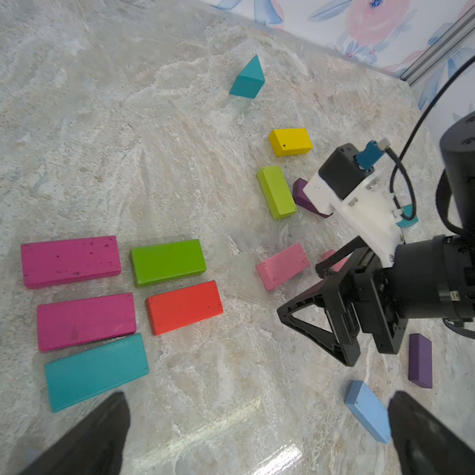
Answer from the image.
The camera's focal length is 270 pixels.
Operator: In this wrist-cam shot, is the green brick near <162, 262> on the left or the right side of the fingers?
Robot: left
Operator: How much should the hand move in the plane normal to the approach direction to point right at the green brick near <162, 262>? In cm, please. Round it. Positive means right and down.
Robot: [-8, 3]
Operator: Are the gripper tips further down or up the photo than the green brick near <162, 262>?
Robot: down
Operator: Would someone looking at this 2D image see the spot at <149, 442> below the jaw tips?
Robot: yes
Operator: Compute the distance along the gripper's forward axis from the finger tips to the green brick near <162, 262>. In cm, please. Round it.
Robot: 14
